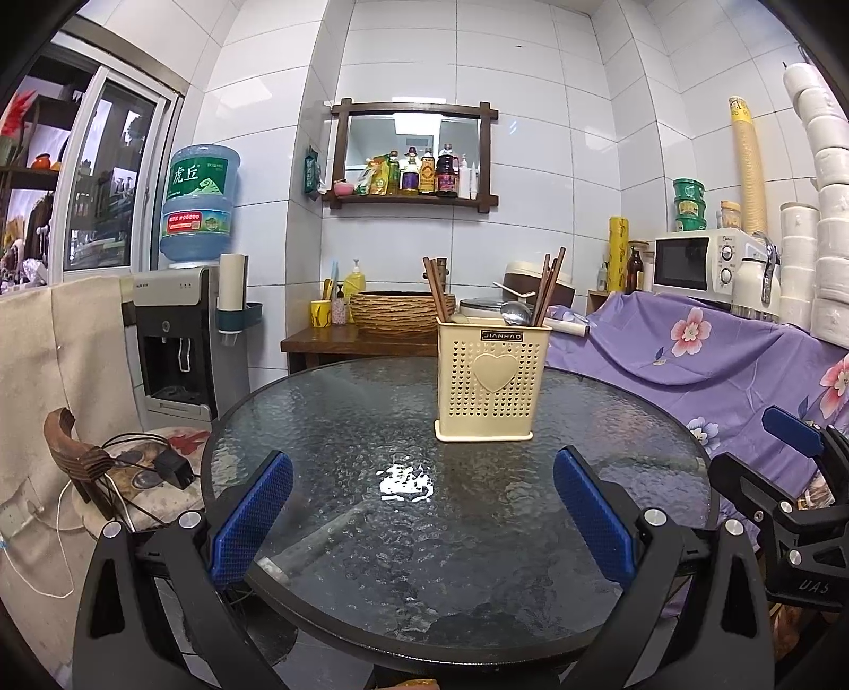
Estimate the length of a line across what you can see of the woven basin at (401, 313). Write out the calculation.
True size ≈ 14.3 cm
Opposite edges: (393, 291), (393, 335)
Size in pixels = 335 - 291 = 44 px
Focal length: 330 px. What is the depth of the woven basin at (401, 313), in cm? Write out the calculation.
Depth = focal length * true size / size in pixels = 330 * 14.3 / 44 = 107.2 cm
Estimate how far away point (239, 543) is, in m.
0.070
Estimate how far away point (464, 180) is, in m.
1.245
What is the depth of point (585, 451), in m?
0.388
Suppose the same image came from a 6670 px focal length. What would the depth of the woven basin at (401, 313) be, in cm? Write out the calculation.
Depth = focal length * true size / size in pixels = 6670 * 14.3 / 44 = 2167.8 cm
